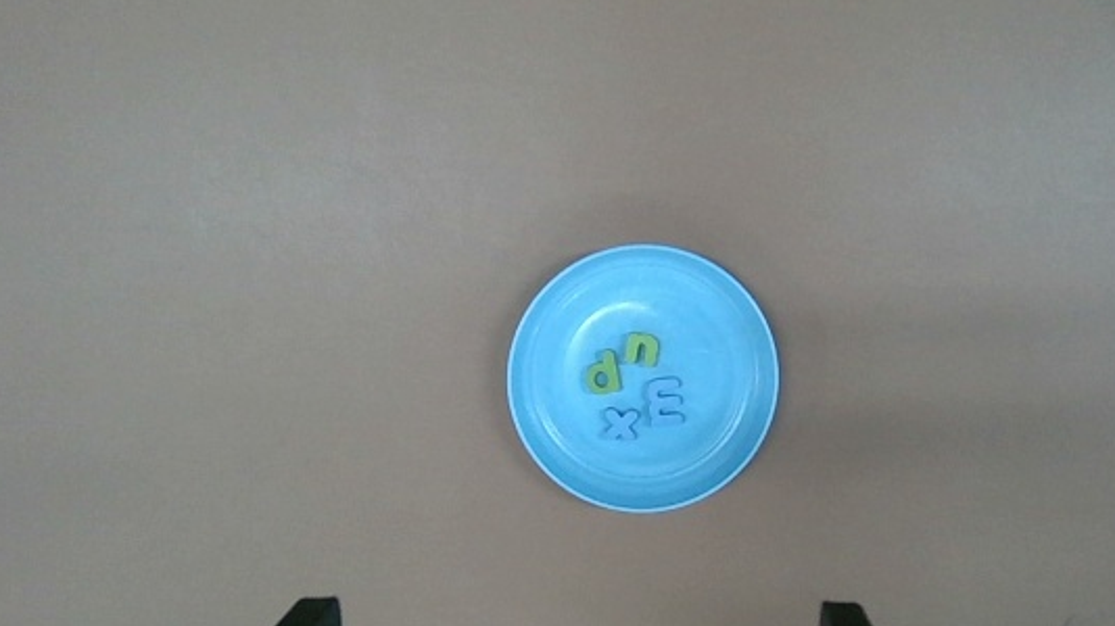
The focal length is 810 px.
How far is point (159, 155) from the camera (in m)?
0.587
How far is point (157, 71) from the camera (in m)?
0.579
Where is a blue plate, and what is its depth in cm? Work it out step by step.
Pixel: (646, 355)
Opposite edges: (508, 377), (777, 377)
Span in the image = 777 − 508 = 269 px
Actual span ≈ 20.0 cm
Distance = focal length × actual span / span in the image = 810 × 20.0 / 269 = 60.2 cm
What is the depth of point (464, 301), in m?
0.609
